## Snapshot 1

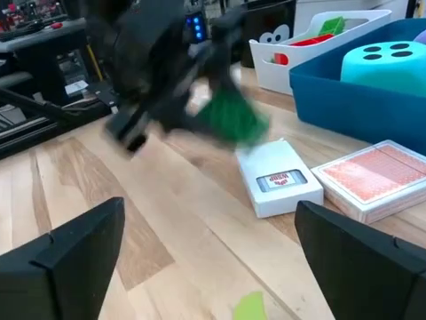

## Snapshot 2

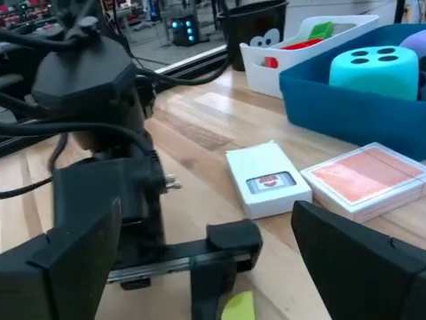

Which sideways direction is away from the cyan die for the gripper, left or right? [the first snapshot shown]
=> left
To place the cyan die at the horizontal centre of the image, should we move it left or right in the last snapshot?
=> left
